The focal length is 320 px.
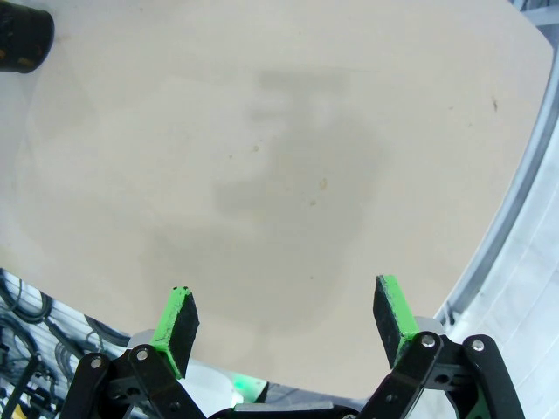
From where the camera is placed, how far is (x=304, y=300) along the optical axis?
37.3 cm

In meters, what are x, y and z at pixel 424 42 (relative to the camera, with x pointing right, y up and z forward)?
(0.150, 0.185, 0.273)

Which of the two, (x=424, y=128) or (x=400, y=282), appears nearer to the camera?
(x=424, y=128)

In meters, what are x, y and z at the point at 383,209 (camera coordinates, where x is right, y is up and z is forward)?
(0.112, 0.010, 0.335)

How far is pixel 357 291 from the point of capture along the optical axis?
0.372 metres

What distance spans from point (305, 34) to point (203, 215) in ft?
0.696

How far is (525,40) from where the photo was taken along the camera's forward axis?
26.5 cm

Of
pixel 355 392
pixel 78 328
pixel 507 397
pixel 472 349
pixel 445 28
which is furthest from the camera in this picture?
pixel 78 328

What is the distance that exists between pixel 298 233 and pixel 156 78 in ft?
0.722

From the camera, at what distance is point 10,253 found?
13.18 inches

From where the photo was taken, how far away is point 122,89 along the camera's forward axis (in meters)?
0.279

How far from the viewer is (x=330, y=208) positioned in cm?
33.3

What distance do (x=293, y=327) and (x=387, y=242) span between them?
15.9cm

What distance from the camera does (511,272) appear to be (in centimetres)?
111.8

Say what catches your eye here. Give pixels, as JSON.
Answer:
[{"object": "holder", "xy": [22, 39]}]

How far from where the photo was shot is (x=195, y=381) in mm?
555

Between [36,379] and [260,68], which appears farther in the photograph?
[36,379]

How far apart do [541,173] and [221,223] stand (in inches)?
58.30
